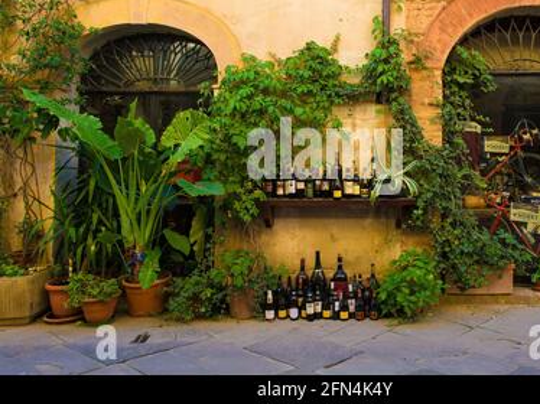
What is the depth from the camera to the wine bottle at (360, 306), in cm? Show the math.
Opposite edges: (360, 287), (359, 320)
True size across the line of sight ≈ 35.5 cm
Size in pixels = √((360 − 359)² + (320 − 287)²) = 33 px
Focal length ≈ 490 px
Depth = focal length × true size ÷ size in pixels = 490 × 35.5 ÷ 33 = 527.1 cm
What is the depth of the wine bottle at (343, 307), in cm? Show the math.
Opposite edges: (342, 292), (344, 320)
True size across the line of sight ≈ 30.5 cm
Size in pixels = √((344 − 342)² + (320 − 292)²) = 28 px
Depth = focal length × true size ÷ size in pixels = 490 × 30.5 ÷ 28 = 533.8 cm
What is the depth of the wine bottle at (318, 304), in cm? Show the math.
Opposite edges: (317, 285), (318, 318)
True size across the line of sight ≈ 36.1 cm
Size in pixels = √((318 − 317)² + (318 − 285)²) = 33 px
Depth = focal length × true size ÷ size in pixels = 490 × 36.1 ÷ 33 = 536.0 cm
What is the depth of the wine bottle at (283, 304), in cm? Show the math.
Opposite edges: (282, 288), (282, 319)
True size across the line of sight ≈ 33.1 cm
Size in pixels = 319 − 288 = 31 px
Depth = focal length × true size ÷ size in pixels = 490 × 33.1 ÷ 31 = 523.2 cm
